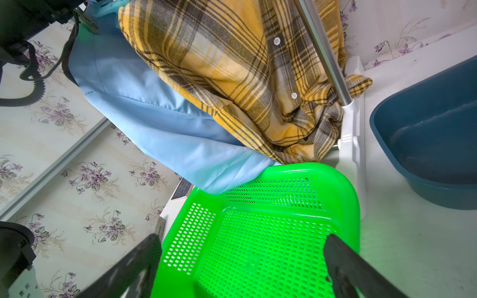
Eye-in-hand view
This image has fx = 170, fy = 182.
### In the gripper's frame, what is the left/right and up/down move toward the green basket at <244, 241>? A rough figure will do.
Move the gripper 1 cm right and 22 cm down.

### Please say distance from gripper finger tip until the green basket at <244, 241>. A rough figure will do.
My estimate: 27 cm.

